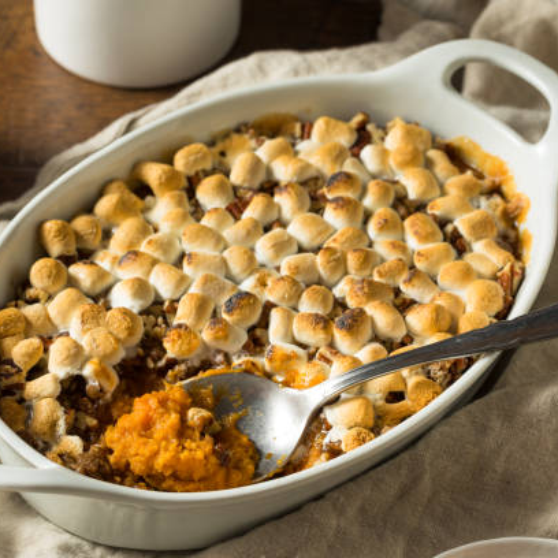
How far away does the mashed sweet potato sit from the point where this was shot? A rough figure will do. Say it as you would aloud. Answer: Six hundred twenty-two millimetres.
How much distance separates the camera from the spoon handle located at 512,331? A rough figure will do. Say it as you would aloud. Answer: Six hundred fifty-three millimetres.
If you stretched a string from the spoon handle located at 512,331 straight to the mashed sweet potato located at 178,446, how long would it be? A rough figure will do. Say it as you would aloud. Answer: One hundred forty-eight millimetres.
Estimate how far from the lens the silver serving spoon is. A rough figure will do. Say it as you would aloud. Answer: Six hundred forty-five millimetres.
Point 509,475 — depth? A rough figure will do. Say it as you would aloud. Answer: Six hundred fifty-six millimetres.
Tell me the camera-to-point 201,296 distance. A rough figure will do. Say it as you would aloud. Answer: Six hundred seventy-six millimetres.
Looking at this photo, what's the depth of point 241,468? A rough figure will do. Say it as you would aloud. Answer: Six hundred thirty-six millimetres.
